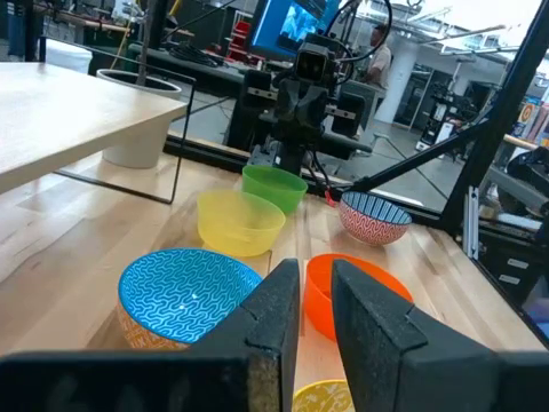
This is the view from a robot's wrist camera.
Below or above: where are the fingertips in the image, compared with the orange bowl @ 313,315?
above
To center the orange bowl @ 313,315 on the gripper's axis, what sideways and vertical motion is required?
right: 0.022 m, then down: 0.178 m
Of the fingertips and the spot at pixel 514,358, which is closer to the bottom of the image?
the spot at pixel 514,358
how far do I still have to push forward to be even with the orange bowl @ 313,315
0.227 m
